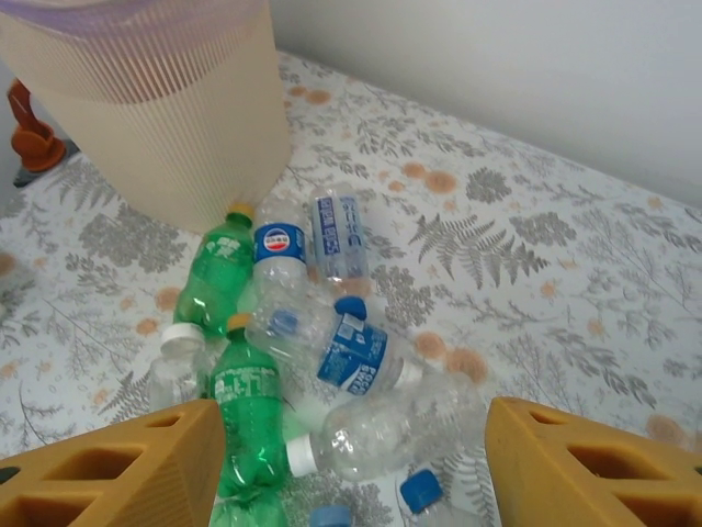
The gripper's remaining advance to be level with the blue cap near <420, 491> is 148 mm.
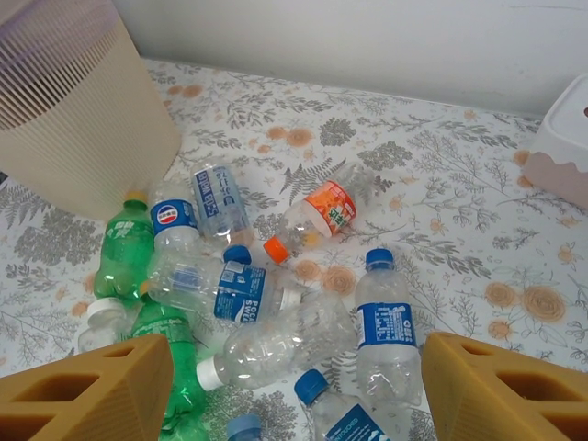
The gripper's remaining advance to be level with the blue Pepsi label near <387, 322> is 193 mm.
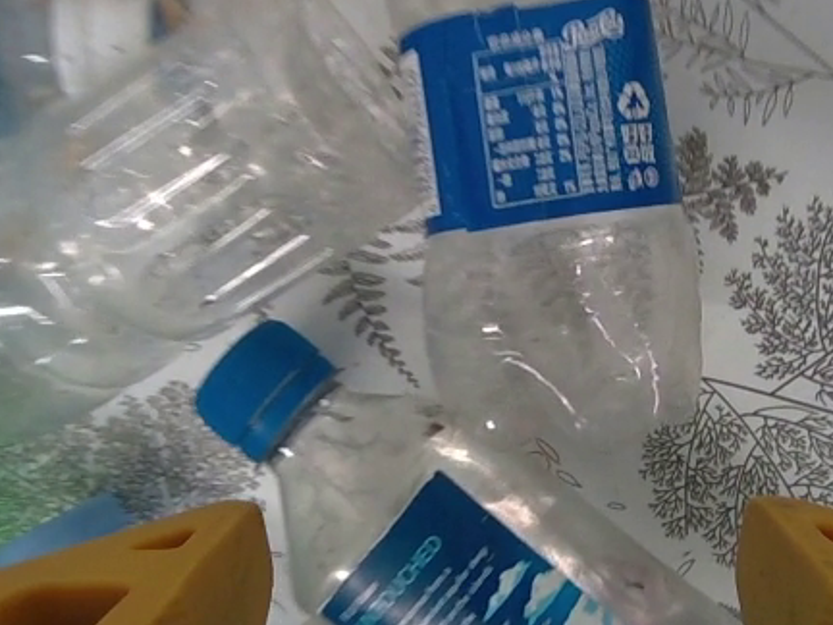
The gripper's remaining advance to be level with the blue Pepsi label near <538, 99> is 72 mm.
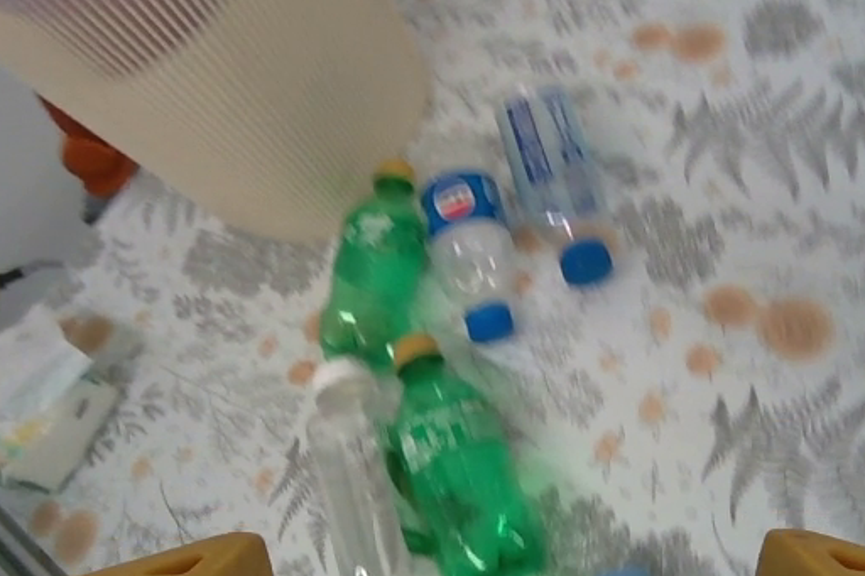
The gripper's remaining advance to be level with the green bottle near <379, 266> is 353 mm.
